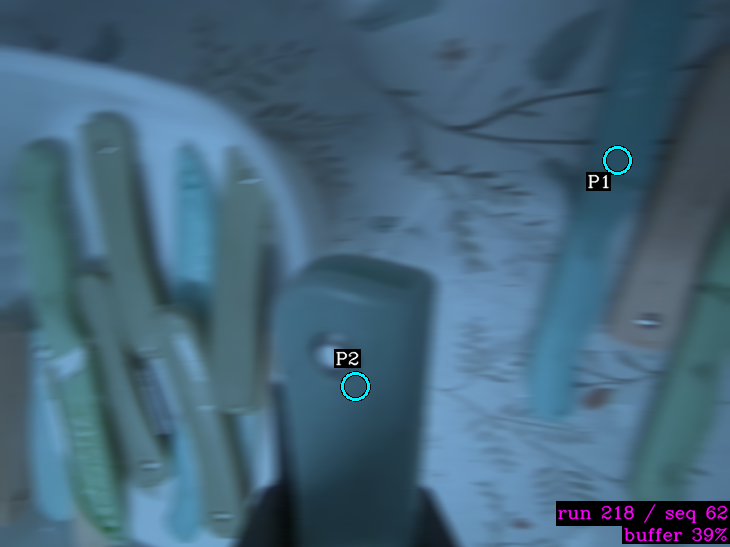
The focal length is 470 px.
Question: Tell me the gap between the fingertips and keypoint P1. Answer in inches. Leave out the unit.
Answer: 5.4

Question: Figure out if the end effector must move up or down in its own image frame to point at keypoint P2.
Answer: up

